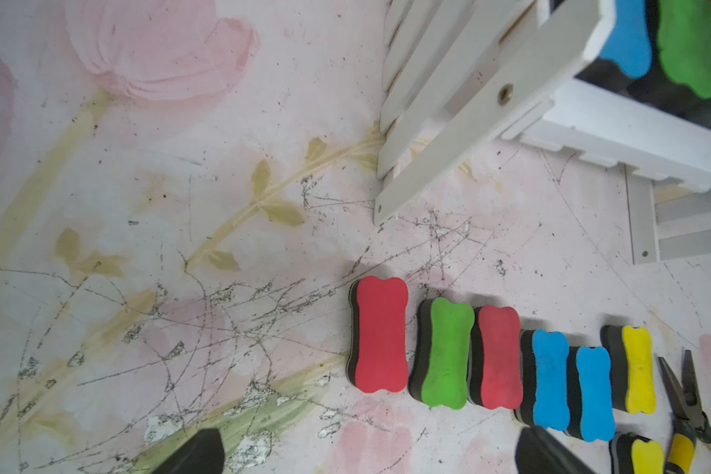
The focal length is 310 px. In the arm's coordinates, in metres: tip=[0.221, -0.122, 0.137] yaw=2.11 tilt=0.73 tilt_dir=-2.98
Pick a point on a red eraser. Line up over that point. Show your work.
Red eraser: pixel (380, 335)
Spot straight below the gripper: (312, 386)
Gap right in the image ≈ 0.041 m
Gap up in the image ≈ 0.031 m
Image right, in the arm's axes = (cos(yaw), sin(yaw)) = (cos(2.11), sin(2.11)) = (-0.513, 0.858)
Image up, in the arm's axes = (-sin(yaw), cos(yaw)) = (-0.858, -0.513)
Move = gap right * image right + gap up * image up = 0.041 * (-0.513, 0.858) + 0.031 * (-0.858, -0.513) = (-0.048, 0.019) m
Target = tip + move = (0.221, -0.122) + (-0.048, 0.019) = (0.173, -0.103) m
Length of the move = sqrt((-0.048)^2 + 0.019^2) = 0.052 m
Already lined up (within 0.02 m)? 0.052 >= 0.02, so no
